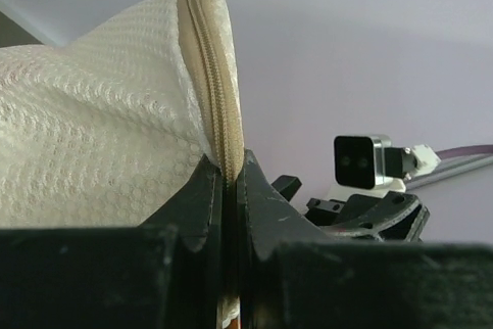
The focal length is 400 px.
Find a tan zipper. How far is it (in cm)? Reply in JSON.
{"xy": [199, 30], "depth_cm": 13.9}
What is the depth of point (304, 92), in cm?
81.3
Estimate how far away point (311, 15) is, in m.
0.691
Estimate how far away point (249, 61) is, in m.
0.758
